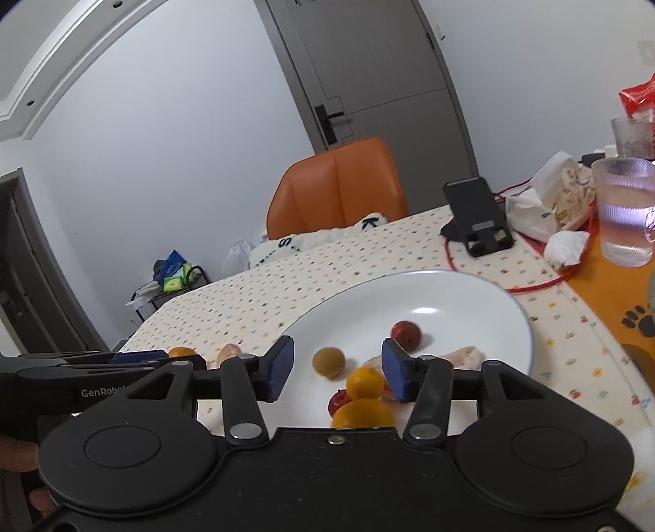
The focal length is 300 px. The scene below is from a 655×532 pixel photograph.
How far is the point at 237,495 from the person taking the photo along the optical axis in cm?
3.8

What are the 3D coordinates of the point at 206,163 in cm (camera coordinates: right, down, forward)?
(-81.1, -66.2, 170.0)

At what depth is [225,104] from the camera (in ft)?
5.069

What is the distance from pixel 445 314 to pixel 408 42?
1.747 m

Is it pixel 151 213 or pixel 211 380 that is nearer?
pixel 211 380

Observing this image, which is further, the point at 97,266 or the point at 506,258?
the point at 97,266

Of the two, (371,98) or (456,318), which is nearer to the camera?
(456,318)

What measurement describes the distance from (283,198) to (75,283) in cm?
252.5

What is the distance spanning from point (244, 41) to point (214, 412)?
1907 mm

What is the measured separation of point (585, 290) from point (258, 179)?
1.771m

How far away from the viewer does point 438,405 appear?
2.67 inches

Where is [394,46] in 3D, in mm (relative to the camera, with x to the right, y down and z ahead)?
(320, -1259, 1361)

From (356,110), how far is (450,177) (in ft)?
2.207

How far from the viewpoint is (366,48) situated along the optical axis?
54.17 inches

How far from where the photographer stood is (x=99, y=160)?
1662mm

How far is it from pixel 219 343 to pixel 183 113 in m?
1.792

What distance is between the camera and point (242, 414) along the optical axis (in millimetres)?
63

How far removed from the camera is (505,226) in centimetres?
34.3

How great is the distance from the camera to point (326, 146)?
1.639 metres

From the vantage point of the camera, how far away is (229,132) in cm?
161.8

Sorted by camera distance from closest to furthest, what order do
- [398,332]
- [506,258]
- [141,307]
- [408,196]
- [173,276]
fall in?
[398,332], [506,258], [408,196], [173,276], [141,307]

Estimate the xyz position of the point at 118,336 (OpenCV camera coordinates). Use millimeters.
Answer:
(-2094, 631, 2343)

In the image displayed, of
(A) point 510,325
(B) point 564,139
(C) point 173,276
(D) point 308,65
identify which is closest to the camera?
(A) point 510,325
